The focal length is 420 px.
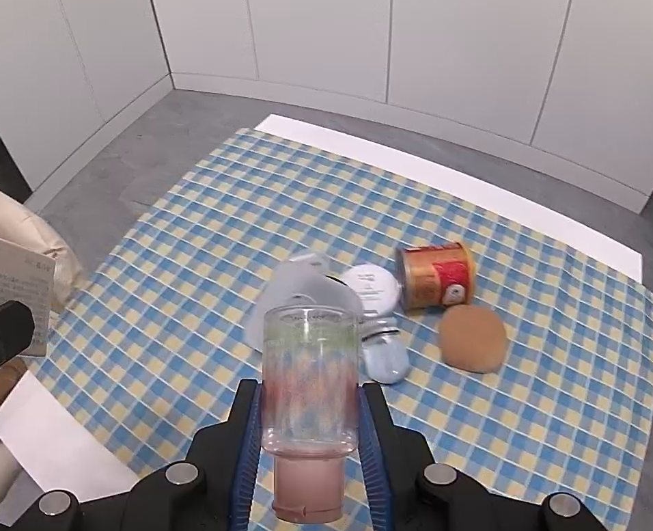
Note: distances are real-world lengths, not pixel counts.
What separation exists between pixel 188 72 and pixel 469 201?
4.523 ft

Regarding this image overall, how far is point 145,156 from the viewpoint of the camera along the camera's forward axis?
4.141 ft

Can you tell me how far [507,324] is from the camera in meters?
0.362

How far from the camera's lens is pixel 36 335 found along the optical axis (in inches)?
5.31

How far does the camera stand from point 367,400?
10.5cm

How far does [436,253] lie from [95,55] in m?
1.335

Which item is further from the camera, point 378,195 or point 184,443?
point 378,195

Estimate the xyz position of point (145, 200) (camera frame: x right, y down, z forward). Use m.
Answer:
(-0.521, -0.193, 1.133)

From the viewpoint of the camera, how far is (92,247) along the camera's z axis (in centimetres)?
103.9

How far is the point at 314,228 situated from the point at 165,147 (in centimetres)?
105.3

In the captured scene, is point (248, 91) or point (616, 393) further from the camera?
point (248, 91)

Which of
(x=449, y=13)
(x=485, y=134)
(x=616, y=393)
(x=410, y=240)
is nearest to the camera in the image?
(x=616, y=393)

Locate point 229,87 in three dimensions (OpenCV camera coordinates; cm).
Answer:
(-35.1, -66.6, 143.8)

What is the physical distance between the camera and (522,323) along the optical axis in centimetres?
36.2

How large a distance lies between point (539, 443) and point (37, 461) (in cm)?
43.7

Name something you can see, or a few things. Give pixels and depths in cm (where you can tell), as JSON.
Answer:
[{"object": "round brown bun", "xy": [474, 339], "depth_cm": 33.7}, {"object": "clear bottle", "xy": [310, 382]}, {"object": "white round lid", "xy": [373, 284], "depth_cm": 37.3}, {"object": "red-and-gold can", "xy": [436, 276], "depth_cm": 33.7}]

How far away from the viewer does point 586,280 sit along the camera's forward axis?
15.34 inches

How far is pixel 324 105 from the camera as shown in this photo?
134.6 cm
